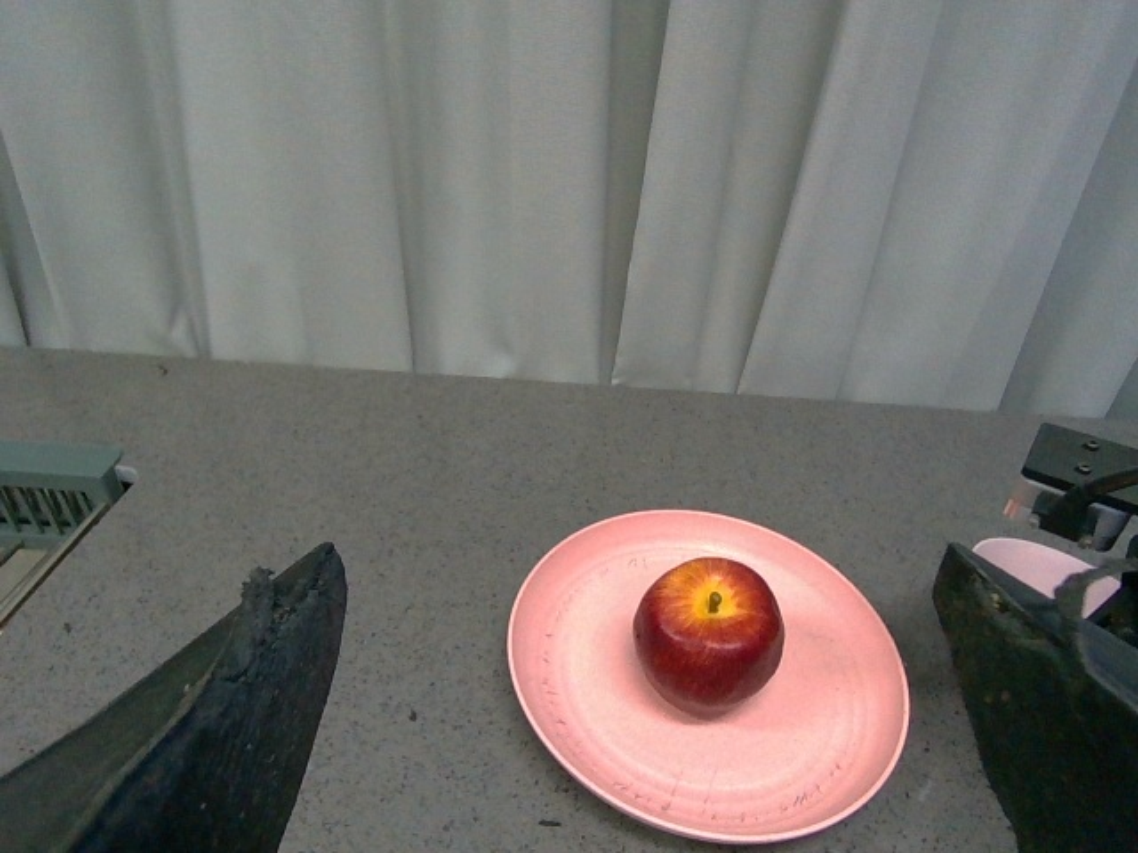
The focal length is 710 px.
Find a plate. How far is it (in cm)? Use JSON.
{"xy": [801, 756], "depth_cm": 37.9}
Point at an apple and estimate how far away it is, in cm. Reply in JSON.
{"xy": [708, 631], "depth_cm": 36.2}
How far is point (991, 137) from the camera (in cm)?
56.9
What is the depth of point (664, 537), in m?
0.498
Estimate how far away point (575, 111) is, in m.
0.570
